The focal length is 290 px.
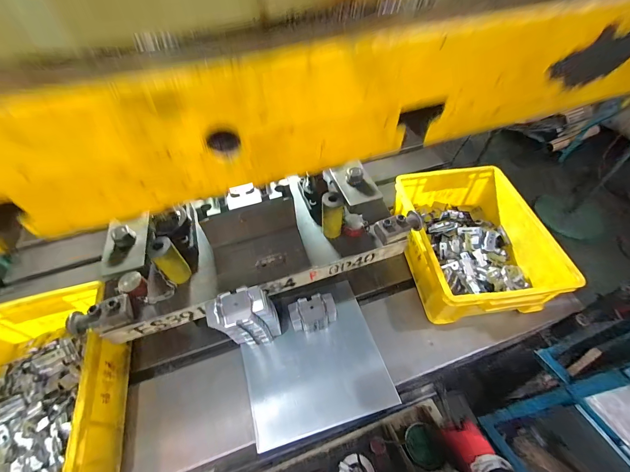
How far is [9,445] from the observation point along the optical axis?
473 mm

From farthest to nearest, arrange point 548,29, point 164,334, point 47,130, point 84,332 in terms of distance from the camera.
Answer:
point 164,334 → point 84,332 → point 548,29 → point 47,130

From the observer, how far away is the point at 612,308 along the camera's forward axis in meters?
0.693

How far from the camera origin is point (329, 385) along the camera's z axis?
560 mm

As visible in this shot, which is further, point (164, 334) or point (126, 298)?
point (164, 334)

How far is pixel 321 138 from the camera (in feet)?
0.691

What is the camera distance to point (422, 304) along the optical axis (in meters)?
0.640

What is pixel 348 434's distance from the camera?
0.633 m

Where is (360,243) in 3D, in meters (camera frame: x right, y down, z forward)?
(0.091, 0.015, 0.574)

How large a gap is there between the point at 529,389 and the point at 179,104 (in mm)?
1757

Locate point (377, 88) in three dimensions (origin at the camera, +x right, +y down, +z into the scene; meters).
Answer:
(0.043, -0.100, 0.195)

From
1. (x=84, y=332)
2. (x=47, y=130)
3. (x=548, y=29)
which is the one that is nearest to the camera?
(x=47, y=130)

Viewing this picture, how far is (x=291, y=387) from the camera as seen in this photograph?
56.0 cm

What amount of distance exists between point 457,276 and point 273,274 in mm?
387

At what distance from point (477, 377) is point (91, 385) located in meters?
1.574

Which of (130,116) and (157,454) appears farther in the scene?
(157,454)

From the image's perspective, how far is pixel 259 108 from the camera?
17.9cm

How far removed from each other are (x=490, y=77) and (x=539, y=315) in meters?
0.628

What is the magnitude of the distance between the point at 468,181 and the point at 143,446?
2.913ft

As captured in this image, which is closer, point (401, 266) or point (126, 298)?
point (126, 298)

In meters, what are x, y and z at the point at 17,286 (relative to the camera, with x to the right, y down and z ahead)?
(-0.740, 0.126, 0.716)

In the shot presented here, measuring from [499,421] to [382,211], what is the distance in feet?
3.770

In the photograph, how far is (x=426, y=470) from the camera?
547 mm
